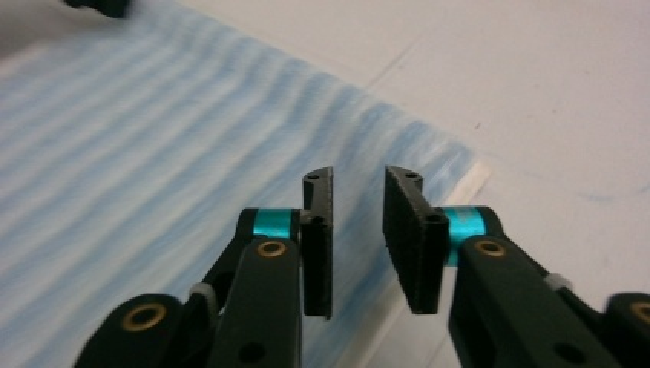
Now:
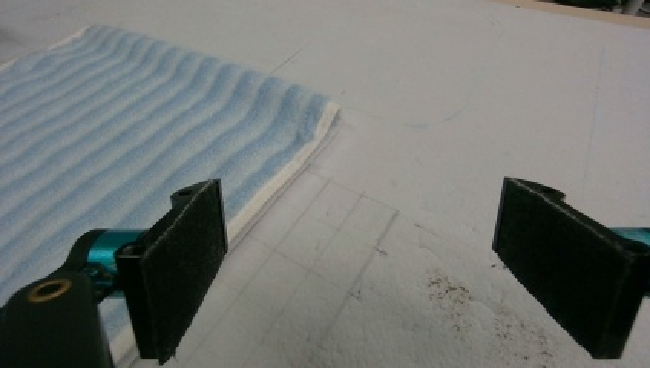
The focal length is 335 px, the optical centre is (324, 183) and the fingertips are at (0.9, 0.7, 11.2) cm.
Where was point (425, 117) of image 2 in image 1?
[607, 183]
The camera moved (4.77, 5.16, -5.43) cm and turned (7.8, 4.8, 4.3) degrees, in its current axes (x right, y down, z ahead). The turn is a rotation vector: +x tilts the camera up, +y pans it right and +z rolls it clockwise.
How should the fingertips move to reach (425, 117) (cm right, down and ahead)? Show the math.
Same point in image 1: (607, 183)
Lens distortion: small
Without the rotation = (607, 183) rotated by (-7.8, -4.8, -4.3) degrees = (564, 208)
Shift in x = 564 - 425 = 139 px
Pixels from centre = 564 - 324 = 240 px
Depth = (focal length * move right - pixels from centre * move ahead) / shift = (335 * 4.77 - 240 * (-5.43)) / 139 = (1597.95 - (-1303.2)) / 139 = 2901.15 / 139 = 20.9 cm
Right of the camera = (x - centre x) * depth / focal length = (425 - 324) * 20.9 / 335 = 6.3 cm
Down from the camera = (y - centre y) * depth / focal length = (117 - 183) * 20.9 / 335 = -4.1 cm
Offset = (right, down, depth) - fingertips = (6.3, -4.1, 20.9) - (0.9, 0.7, 11.2) = (5.4, -4.8, 9.7) cm
Between the fingers? no
